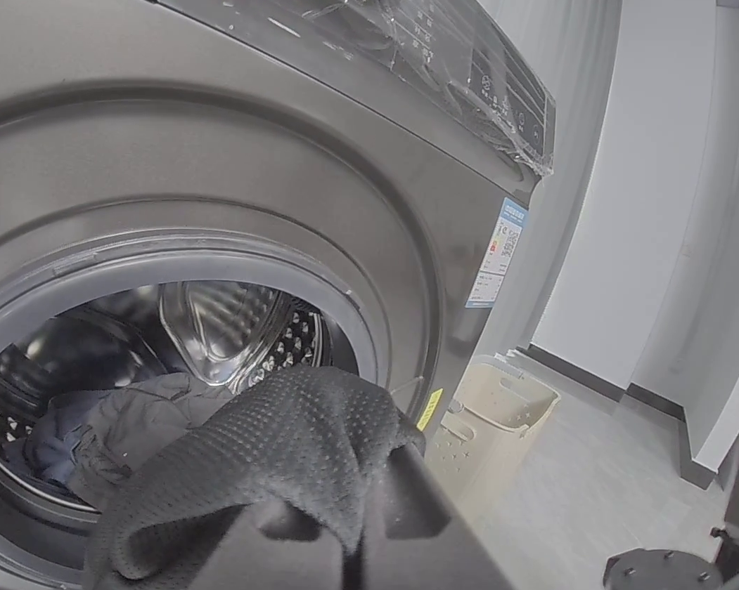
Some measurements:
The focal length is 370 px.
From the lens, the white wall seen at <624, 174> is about 194 cm away.
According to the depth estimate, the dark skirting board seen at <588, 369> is 218 cm from the camera.
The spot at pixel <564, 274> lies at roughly 226 cm from the camera.
